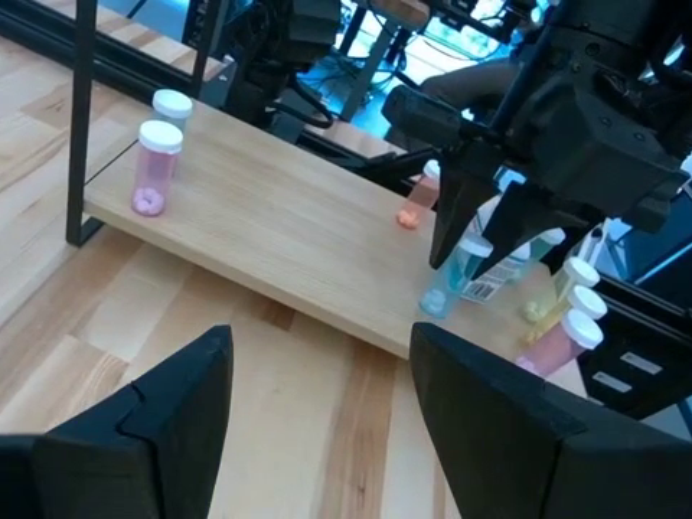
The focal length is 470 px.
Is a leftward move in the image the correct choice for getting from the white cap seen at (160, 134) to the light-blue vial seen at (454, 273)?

no

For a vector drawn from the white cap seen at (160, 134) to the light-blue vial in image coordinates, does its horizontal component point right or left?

right

